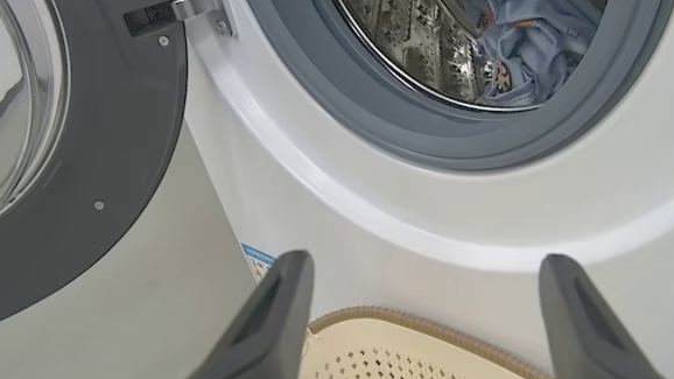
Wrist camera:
From the viewpoint of this photo, the surface at (443, 233) is 446 mm away.
The range offset of the surface at (109, 176) beyond the surface at (671, 308) is 170 mm.
Straight-line distance, the surface at (526, 342) to the clothes at (532, 37): 236 mm.
